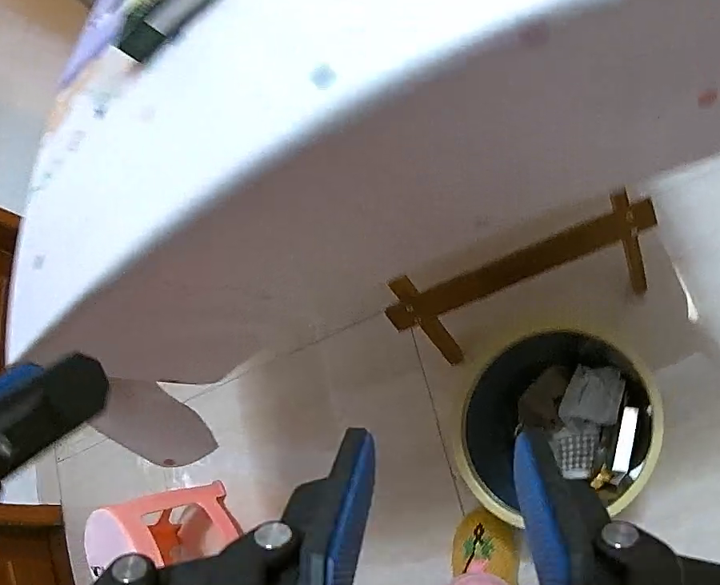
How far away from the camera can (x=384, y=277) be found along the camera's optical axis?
30.8 cm

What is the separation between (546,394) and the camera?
0.644m

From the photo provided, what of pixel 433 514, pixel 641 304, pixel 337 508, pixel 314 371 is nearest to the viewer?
pixel 337 508

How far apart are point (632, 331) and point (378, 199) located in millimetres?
599

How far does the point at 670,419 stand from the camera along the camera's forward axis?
1.949ft

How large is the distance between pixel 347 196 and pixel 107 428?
13.44 inches

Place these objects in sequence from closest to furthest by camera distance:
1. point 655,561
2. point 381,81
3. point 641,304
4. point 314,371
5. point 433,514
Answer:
point 655,561 → point 381,81 → point 641,304 → point 433,514 → point 314,371

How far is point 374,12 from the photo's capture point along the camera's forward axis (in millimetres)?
191

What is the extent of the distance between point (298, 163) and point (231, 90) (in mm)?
70

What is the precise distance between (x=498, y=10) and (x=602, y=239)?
502 mm

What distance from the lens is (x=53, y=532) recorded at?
140.4cm

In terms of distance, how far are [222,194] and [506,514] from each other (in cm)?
44.6

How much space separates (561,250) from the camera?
0.600 m

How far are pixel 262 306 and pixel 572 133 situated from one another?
207mm

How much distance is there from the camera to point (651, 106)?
18.7 centimetres

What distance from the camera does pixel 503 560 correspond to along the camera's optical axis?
63.9cm

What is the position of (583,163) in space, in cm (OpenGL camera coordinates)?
(11.2, 6.8, -22.6)

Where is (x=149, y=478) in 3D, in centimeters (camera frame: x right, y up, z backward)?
(-59.1, -48.7, -118.0)

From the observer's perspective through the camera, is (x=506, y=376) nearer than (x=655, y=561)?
No

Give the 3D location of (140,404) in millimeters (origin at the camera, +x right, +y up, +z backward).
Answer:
(-216, -104, -433)

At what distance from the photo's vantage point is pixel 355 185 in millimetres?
218
